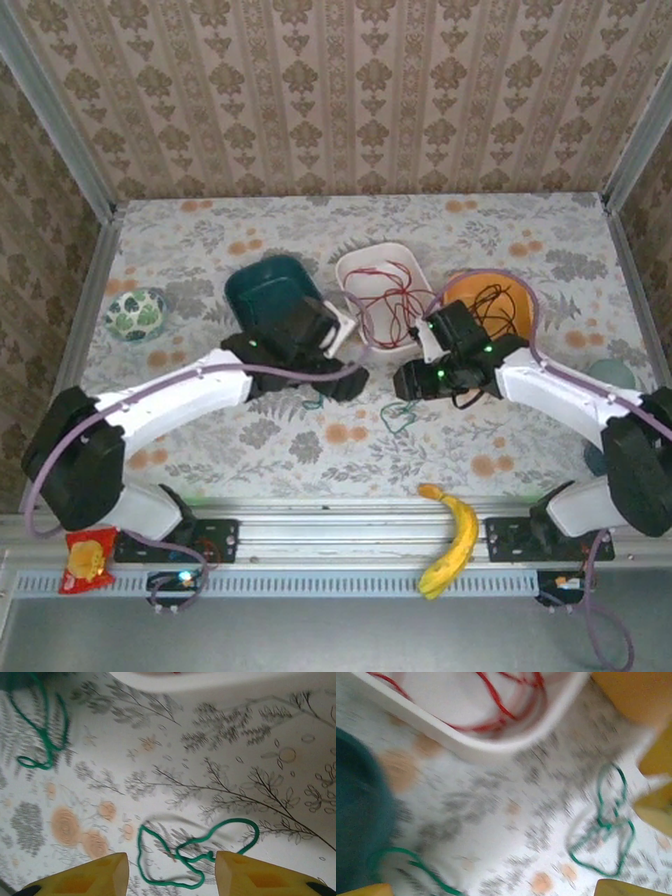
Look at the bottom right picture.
<question>Figure out whether the teal bowl seen at x=337, y=816 lies left or right of the hand.</question>
<answer>left</answer>
<question>I need the approach-axis distance from the fingertips to the teal bowl seen at x=337, y=816. Measure in inches.</question>
<answer>3.7 inches</answer>
